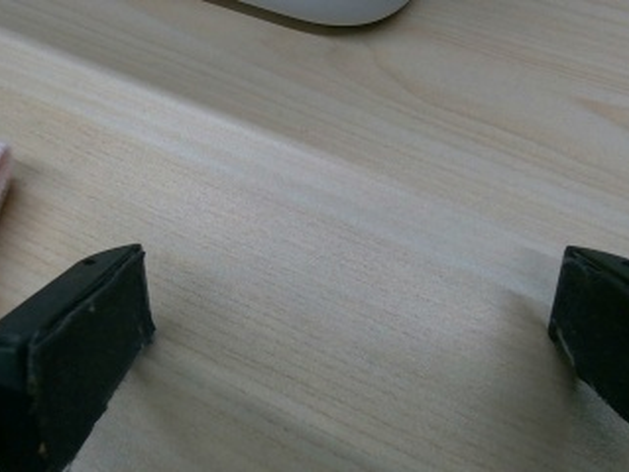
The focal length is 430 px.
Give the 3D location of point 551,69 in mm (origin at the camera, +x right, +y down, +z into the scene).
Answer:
(77, -54, 138)

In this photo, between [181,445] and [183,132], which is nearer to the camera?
[181,445]

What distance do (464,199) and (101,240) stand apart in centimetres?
9.7

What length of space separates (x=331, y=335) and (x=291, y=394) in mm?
16

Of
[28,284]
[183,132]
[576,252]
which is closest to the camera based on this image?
[576,252]

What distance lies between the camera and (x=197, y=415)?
91 millimetres

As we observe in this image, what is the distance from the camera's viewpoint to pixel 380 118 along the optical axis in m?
0.128

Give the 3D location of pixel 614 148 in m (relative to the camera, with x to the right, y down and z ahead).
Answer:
(0.087, -0.025, 0.124)

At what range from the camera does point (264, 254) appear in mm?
108

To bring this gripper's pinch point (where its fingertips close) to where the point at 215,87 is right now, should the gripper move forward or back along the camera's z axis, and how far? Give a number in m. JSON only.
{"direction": "forward", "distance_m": 0.022}

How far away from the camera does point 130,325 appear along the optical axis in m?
0.075

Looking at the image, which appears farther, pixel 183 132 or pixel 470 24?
pixel 470 24

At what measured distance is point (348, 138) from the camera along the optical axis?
125 millimetres

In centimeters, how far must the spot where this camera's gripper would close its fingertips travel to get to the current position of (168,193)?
5.2

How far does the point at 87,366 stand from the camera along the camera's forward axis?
6.3 cm

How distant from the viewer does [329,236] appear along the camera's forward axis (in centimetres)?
11.1

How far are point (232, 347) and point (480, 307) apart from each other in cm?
5.9

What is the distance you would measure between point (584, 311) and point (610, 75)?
3.89 inches

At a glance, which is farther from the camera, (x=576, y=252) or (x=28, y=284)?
(x=28, y=284)

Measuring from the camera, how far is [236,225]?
0.112 metres

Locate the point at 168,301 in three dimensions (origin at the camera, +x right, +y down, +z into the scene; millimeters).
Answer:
(-35, 16, 102)

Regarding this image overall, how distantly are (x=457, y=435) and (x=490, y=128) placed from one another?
86 mm

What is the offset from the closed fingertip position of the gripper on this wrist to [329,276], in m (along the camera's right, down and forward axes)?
(-0.004, 0.003, -0.007)

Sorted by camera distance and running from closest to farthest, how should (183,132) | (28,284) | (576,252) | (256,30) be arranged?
1. (576,252)
2. (28,284)
3. (183,132)
4. (256,30)

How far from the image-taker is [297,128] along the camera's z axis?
4.99 inches

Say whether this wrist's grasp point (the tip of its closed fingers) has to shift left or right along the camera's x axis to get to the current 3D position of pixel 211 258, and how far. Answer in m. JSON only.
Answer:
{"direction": "left", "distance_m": 0.034}

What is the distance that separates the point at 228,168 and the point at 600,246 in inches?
3.96
